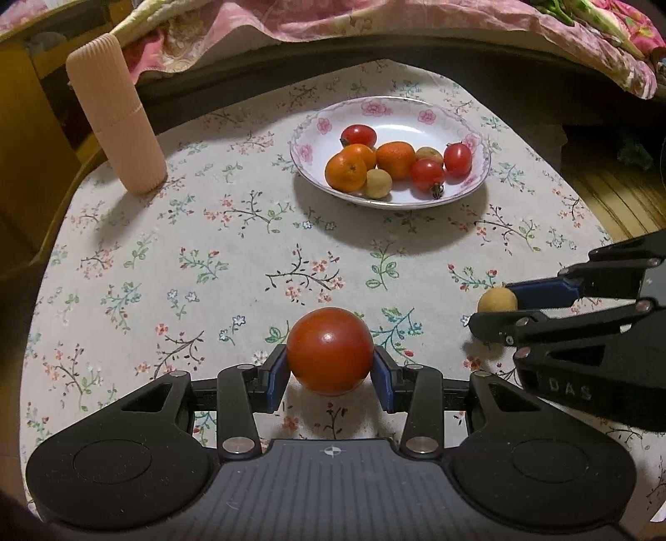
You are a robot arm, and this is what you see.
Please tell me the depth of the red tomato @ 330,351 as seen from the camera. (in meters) About 0.130 m.
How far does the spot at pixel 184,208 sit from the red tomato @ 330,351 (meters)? About 0.234 m.
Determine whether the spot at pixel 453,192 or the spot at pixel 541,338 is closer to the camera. The spot at pixel 541,338.
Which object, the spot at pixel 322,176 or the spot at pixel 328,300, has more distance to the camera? The spot at pixel 322,176.
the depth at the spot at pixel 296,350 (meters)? About 0.136 m.
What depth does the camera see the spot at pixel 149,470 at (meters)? About 0.046 m.
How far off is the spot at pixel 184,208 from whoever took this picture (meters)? About 0.282 m.
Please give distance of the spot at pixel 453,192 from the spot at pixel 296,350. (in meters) About 0.193 m.
